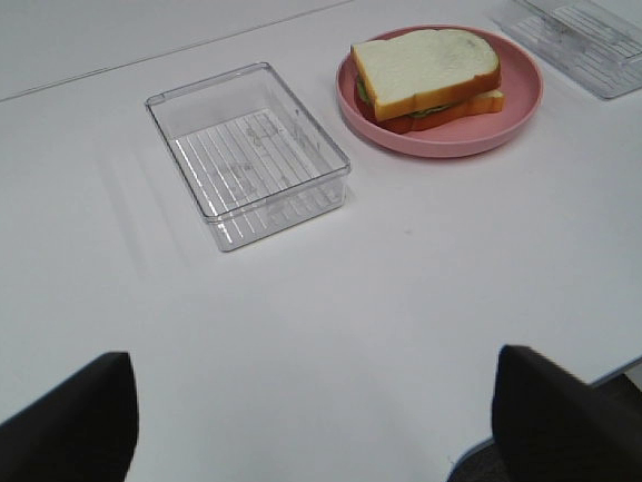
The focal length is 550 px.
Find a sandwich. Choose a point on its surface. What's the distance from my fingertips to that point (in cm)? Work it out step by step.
Where the fingertips would meet: pixel (312, 387), depth ≈ 12.1 cm
Sandwich: pixel (424, 78), depth ≈ 53.4 cm
Forward = object depth − fingertip depth = 53.4 − 12.1 = 41.3 cm
Right of the fingertips ≈ 10.8 cm
Down from the fingertips ≈ -19.1 cm
Total distance = √(forward² + right² + down²) = √(41.3² + 10.8² + (-19.1)²) = 46.8 cm
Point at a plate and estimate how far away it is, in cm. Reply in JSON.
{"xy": [466, 136], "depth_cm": 54.7}
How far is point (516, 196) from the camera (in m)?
0.497
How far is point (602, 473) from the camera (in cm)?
8.2
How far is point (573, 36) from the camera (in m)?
0.585
